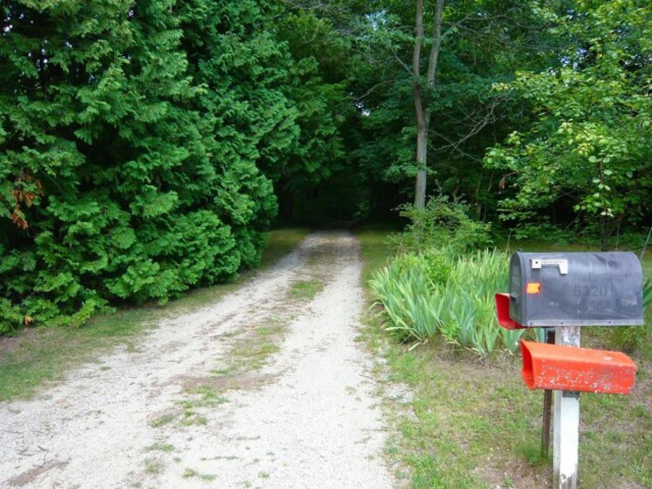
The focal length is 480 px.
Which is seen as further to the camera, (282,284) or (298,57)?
(298,57)

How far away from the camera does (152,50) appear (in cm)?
863

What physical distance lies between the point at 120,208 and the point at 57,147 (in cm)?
164

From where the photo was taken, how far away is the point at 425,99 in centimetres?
1686

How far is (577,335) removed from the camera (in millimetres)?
3043

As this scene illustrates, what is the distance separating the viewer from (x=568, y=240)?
25.5ft

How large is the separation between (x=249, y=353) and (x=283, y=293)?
4236mm

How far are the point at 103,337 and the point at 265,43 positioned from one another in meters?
8.35

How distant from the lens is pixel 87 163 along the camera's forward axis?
26.2ft

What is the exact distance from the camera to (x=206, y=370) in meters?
5.71

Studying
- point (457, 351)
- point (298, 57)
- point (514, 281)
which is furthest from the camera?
point (298, 57)

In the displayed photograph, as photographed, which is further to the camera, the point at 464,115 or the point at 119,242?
the point at 464,115

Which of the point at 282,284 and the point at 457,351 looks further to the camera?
the point at 282,284

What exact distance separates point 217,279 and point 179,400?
22.5 feet

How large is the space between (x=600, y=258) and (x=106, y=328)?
7.05 metres

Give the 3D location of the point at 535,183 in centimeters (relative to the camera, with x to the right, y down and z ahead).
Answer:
(256, -74, 589)

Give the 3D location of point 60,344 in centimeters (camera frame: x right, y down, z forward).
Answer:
(-376, 141, 684)

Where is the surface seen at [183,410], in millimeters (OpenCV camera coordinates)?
(-1347, 1574, 4578)

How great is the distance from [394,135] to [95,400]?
17.4 meters

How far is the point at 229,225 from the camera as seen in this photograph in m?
11.2

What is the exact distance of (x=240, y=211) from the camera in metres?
11.3

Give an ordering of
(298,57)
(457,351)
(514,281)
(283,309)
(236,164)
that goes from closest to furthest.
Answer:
(514,281)
(457,351)
(283,309)
(236,164)
(298,57)

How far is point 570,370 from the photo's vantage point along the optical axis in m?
2.67
